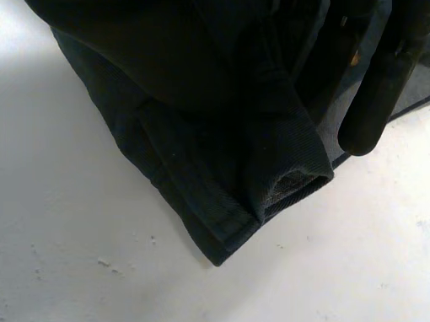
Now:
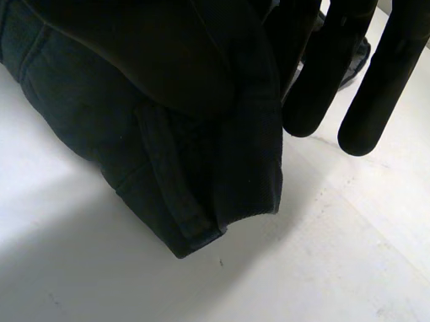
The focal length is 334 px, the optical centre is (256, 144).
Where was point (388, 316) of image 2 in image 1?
[425, 230]
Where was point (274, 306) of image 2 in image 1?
[335, 178]
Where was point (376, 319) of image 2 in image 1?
[414, 227]
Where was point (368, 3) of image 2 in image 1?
on the gripper
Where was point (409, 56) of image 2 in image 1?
on the gripper
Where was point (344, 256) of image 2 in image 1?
[404, 168]
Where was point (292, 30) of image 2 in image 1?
moved
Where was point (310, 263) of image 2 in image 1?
[374, 160]
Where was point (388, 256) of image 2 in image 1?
out of view
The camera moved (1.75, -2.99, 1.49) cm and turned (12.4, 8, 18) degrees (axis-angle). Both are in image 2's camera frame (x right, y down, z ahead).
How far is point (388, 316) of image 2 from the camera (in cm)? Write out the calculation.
Same point in image 1: (425, 230)
Lens distortion: small
Without the rotation = (425, 230) rotated by (-12.4, -8, -18) degrees = (408, 252)
Disparity in y = 252 - 316 = -64 px
Pixels from centre = 252 - 144 = 108 px
Depth = (focal length · move down - pixels from centre · move ahead) / disparity = (334 · (-2.99) - 108 · 1.49) / (-64) = (-998.66 - 160.92) / (-64) = -1159.58 / (-64) = 18.1 cm
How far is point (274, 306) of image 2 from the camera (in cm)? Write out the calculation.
Same point in image 1: (335, 178)
Lens distortion: small
Without the rotation = (335, 178) rotated by (-12.4, -8, -18) degrees = (308, 231)
Disparity in y = 231 - 306 = -75 px
Pixels from centre = 231 - 144 = 87 px
Depth = (focal length · move down - pixels from centre · move ahead) / disparity = (334 · (-2.99) - 87 · 1.49) / (-75) = (-998.66 - 129.63) / (-75) = -1128.29 / (-75) = 15.0 cm
